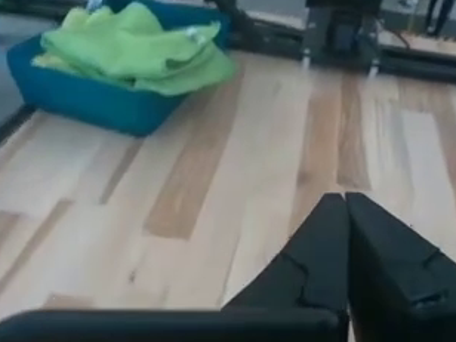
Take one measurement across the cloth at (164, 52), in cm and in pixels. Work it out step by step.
True size ≈ 21.4 cm
Edges: (59, 27), (235, 69)
Size in the image = √((235 − 59)² + (69 − 27)²) = 181 px
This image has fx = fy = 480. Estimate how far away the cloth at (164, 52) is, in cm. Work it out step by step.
Depth = focal length × true size / size in the image = 480 × 21.4 / 181 = 56.8 cm
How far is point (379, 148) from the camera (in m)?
0.595
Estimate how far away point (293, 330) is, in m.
0.035
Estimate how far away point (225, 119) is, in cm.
60.6
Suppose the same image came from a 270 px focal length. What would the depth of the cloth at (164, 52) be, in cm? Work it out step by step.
Depth = focal length × true size / size in the image = 270 × 21.4 / 181 = 31.9 cm
